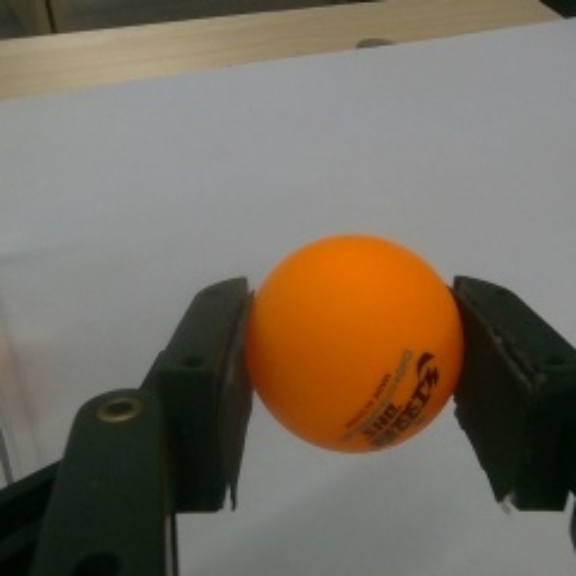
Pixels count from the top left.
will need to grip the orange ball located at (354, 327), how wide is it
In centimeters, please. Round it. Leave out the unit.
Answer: 3
